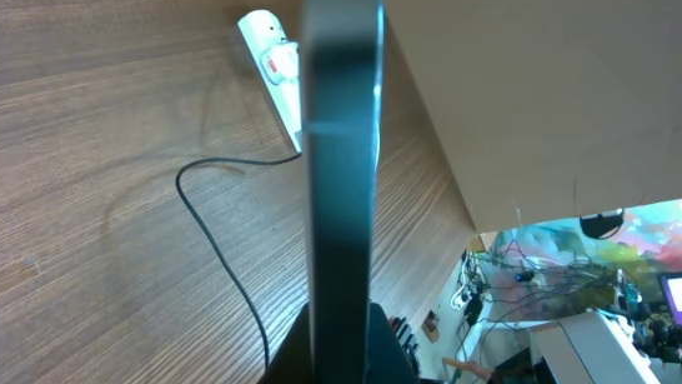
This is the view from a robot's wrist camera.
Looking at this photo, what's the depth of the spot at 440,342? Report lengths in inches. 83.4 inches
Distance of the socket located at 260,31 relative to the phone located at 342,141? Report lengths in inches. 21.8 inches
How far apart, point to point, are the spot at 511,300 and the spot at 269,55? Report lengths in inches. 93.2 inches
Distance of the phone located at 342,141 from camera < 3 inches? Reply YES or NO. YES
